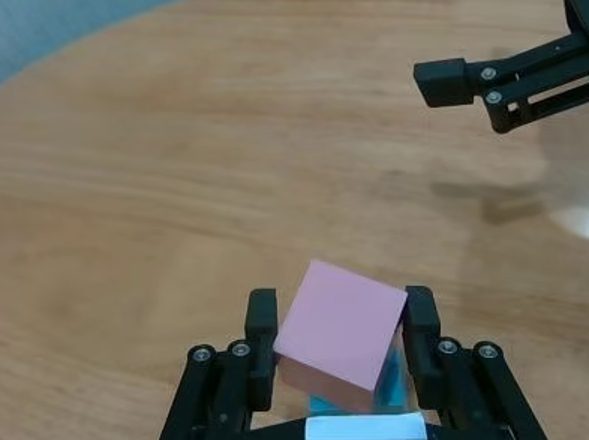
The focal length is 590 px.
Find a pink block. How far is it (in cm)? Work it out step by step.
Pixel: (334, 337)
Opposite edges: (317, 394), (359, 275)
Apparent size = sqrt((359 - 317)^2 + (394 - 275)^2) = 126 px
Actual size: about 3.6 cm
Depth = focal length * actual size / apparent size = 590 * 3.6 / 126 = 16.9 cm
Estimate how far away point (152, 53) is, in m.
0.421
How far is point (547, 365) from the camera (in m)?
0.234
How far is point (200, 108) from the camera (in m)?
0.373
